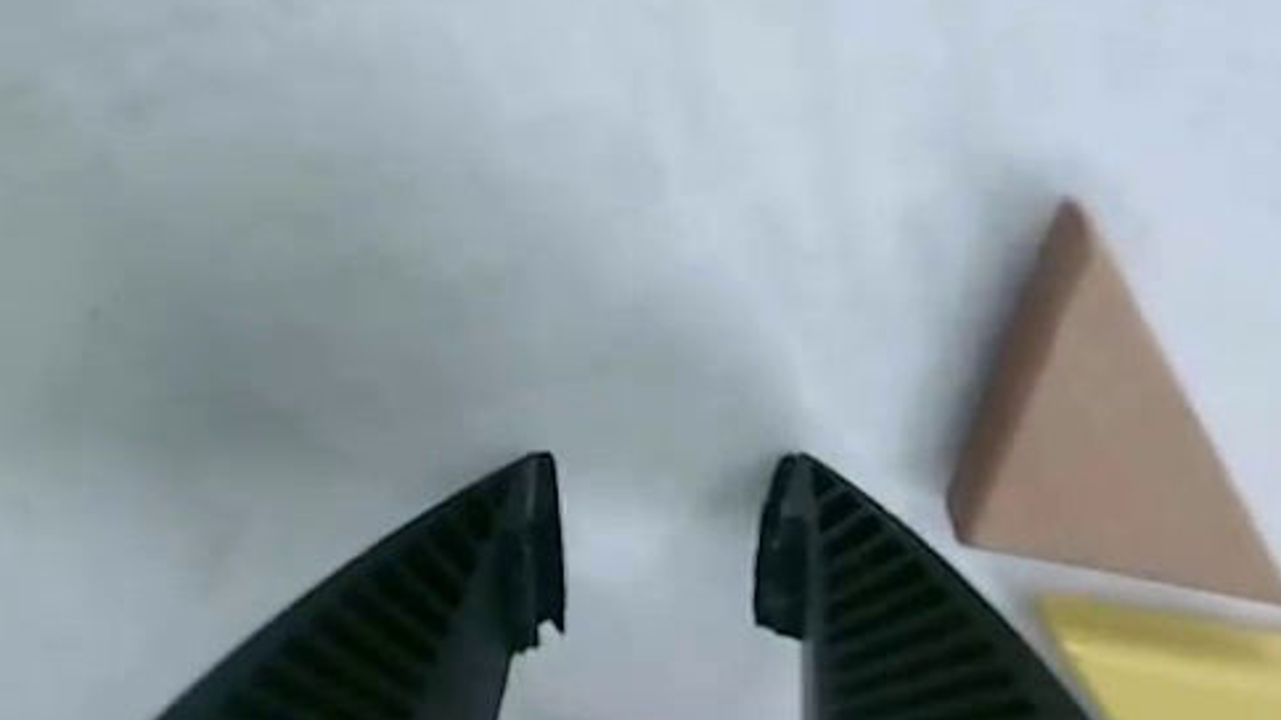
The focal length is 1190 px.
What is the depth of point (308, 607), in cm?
10.0
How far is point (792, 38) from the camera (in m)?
0.101
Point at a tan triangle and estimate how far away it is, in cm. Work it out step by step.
Position in the image: (1086, 467)
Edge pixels: (955, 519), (1186, 397)
Size in the image = √((1186 − 955)² + (519 − 397)²) = 261 px
Real size ≈ 2.4 cm
Depth = focal length × real size / size in the image = 1190 × 2.4 / 261 = 10.9 cm
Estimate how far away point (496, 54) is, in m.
0.103
